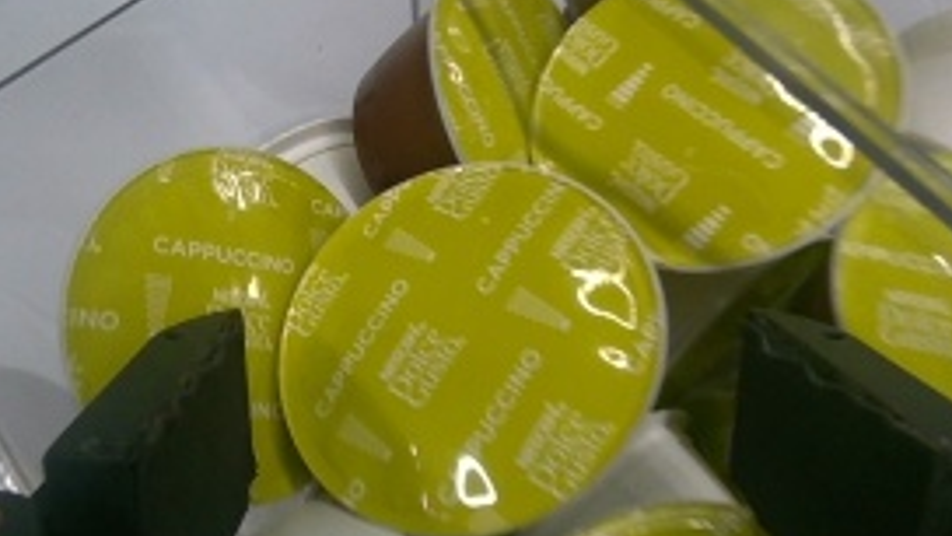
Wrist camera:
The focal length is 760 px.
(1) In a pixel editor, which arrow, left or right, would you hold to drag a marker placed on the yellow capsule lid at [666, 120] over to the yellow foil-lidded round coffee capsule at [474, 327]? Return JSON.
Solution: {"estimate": "left"}
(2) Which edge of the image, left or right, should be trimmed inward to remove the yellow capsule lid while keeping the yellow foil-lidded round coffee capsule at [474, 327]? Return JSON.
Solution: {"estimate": "right"}
